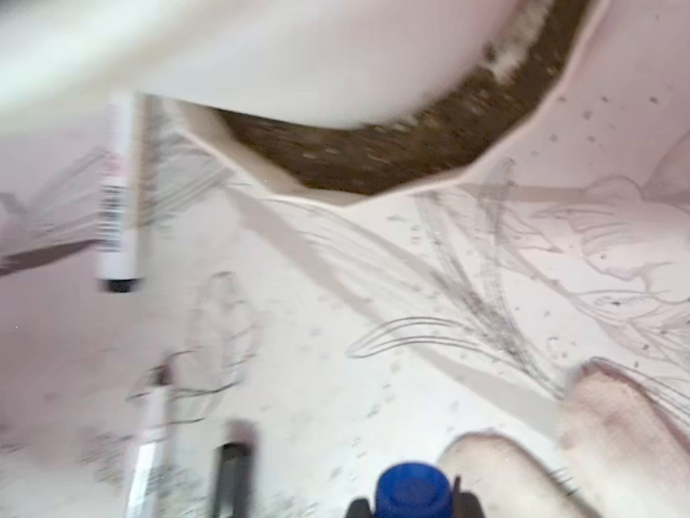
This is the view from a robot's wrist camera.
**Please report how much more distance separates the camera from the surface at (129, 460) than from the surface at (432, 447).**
The surface at (129, 460) sits 1.9 inches further back.

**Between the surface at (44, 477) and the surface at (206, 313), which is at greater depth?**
I think the surface at (44, 477).

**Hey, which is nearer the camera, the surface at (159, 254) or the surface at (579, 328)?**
The surface at (579, 328) is closest.

